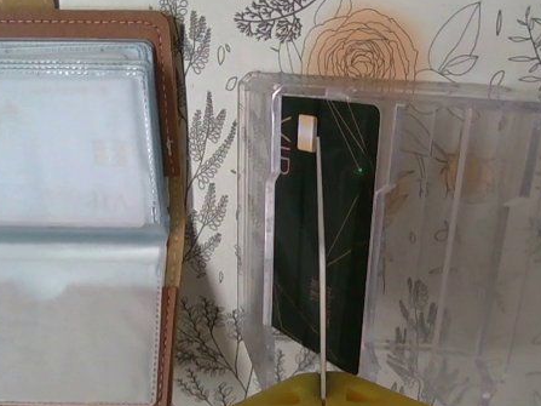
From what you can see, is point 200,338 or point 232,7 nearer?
point 232,7

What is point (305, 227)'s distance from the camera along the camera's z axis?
0.486ft

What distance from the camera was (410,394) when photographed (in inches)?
7.79

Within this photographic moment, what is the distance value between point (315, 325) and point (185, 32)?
111 mm

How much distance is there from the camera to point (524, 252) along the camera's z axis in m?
0.175

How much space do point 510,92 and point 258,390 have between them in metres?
0.158

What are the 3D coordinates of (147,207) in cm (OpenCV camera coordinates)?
(-4.4, 0.2, 17.5)

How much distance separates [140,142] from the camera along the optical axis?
169 mm

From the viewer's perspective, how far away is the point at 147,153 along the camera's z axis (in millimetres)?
170

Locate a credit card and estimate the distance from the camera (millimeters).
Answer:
(343, 217), 138 millimeters

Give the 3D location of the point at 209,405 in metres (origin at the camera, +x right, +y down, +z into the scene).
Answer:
(-0.027, 0.091, 0.212)

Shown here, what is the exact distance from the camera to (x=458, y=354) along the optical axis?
19.0cm

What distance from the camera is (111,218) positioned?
0.583 ft

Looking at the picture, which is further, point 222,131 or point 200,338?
point 200,338

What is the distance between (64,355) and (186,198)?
7.4 centimetres

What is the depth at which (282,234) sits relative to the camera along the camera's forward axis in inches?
6.10

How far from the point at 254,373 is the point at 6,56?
0.504 feet
